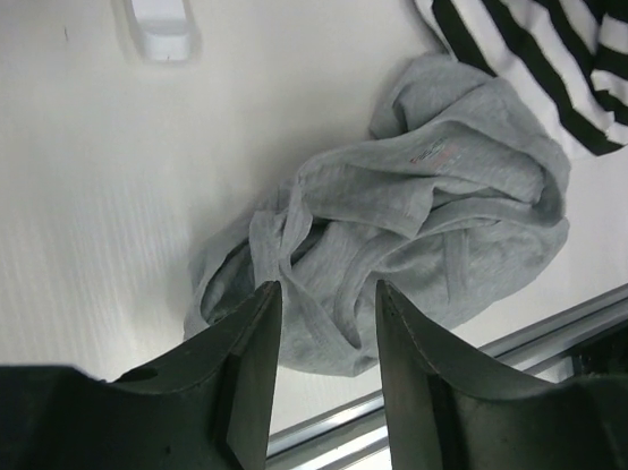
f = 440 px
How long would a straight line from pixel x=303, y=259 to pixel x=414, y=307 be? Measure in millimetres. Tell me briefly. Measured point to point, pixel x=303, y=259 and pixel x=414, y=307 are 163mm apart.
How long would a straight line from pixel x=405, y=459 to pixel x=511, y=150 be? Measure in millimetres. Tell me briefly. Measured point to point, pixel x=405, y=459 and pixel x=511, y=150 are 263mm apart.
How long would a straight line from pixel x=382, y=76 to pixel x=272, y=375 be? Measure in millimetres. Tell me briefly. Measured point to point, pixel x=382, y=76 and pixel x=272, y=375 are 271mm apart.
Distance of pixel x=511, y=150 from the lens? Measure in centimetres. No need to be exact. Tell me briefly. The distance between the lens and pixel x=511, y=150 is 30cm.
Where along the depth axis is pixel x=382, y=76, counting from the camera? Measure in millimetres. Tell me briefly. The distance between the lens and pixel x=382, y=76 is 337mm.
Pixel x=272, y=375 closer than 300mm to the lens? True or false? true
